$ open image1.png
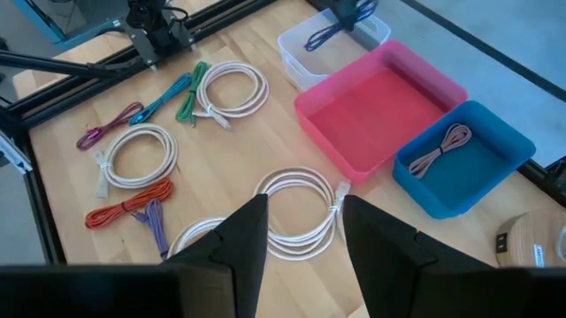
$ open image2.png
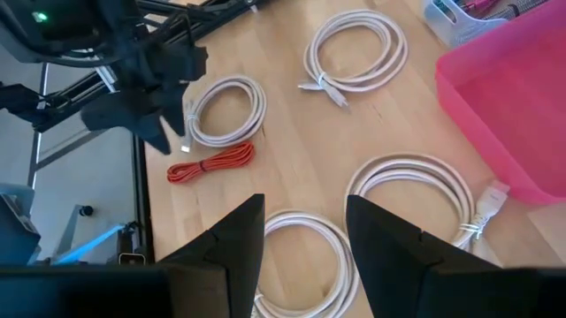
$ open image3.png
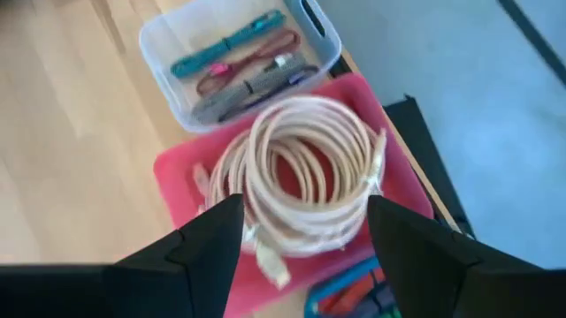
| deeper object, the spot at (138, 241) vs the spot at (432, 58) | The spot at (432, 58) |
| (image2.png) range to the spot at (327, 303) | 32.8 cm |
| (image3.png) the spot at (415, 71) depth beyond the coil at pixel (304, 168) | 101.4 cm |
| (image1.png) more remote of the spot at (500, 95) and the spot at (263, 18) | The spot at (500, 95) |
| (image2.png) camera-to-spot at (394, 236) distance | 7.2 cm |
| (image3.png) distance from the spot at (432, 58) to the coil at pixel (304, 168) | 132.1 cm |
